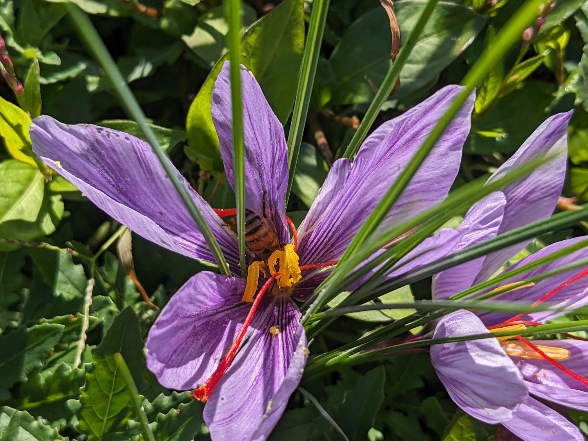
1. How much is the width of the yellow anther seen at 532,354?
0.2cm
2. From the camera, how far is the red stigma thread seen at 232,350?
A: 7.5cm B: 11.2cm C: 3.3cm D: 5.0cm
B
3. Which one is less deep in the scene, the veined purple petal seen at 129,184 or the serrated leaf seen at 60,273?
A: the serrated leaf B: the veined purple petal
B
